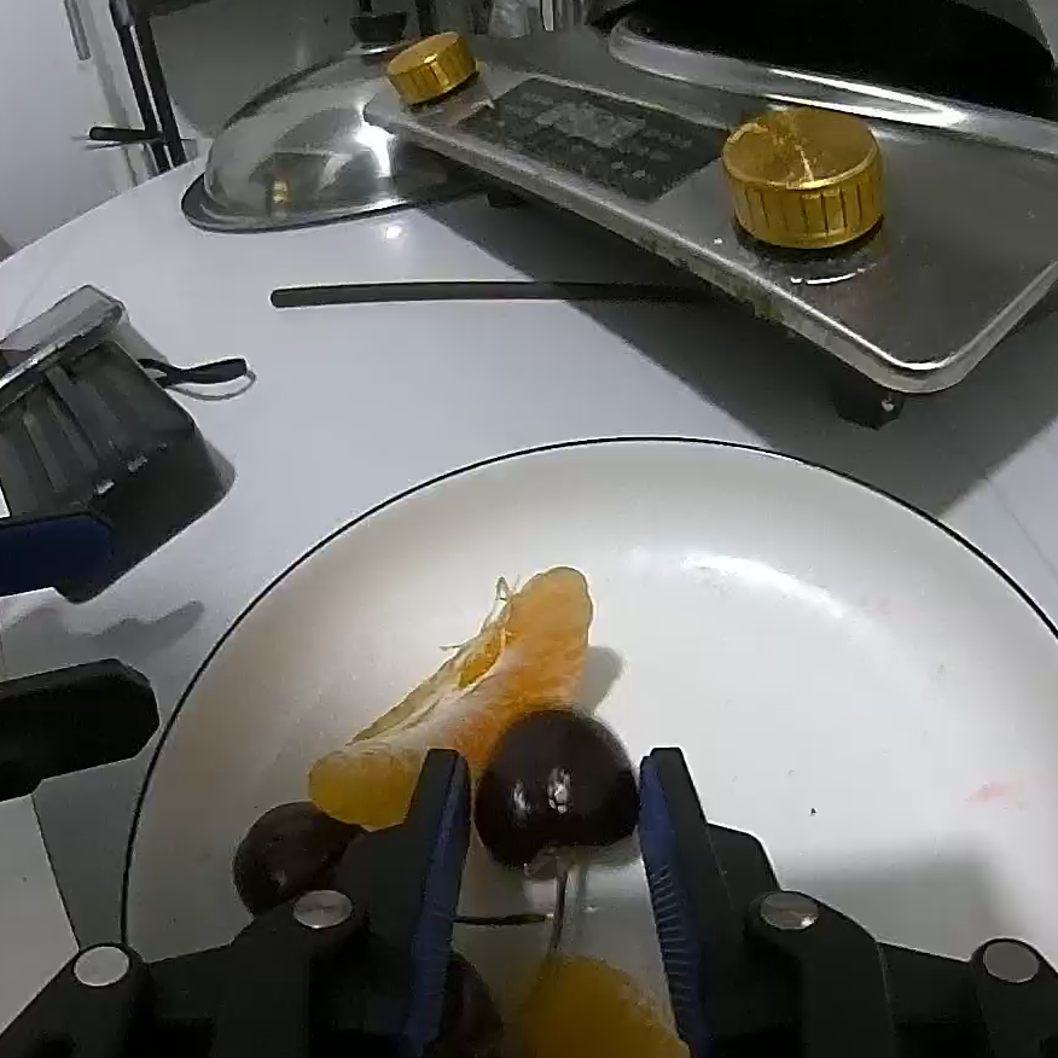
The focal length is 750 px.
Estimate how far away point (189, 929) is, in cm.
11.3
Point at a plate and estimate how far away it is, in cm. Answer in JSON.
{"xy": [867, 702], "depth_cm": 14.7}
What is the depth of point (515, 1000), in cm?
11.6
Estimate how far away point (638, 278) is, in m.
0.287
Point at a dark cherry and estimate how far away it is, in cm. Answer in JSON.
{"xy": [559, 784], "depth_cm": 11.8}
